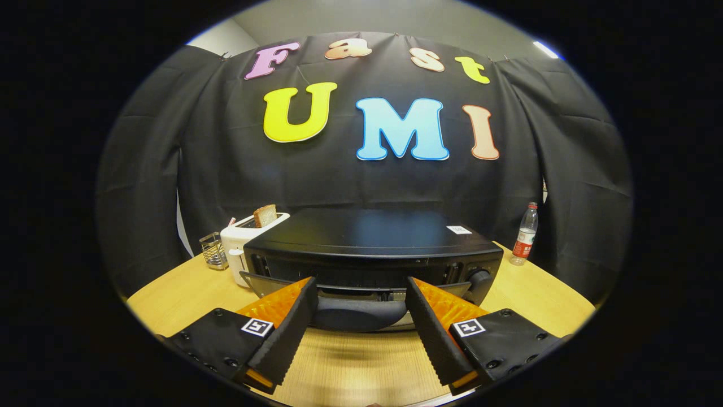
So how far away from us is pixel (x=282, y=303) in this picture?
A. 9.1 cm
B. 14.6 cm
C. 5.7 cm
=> A
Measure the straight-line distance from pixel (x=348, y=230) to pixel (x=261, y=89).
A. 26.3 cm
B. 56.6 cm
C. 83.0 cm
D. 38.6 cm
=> C
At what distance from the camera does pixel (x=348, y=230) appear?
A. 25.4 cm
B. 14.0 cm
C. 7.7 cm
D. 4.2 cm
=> A
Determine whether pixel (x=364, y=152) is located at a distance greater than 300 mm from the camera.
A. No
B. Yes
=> B
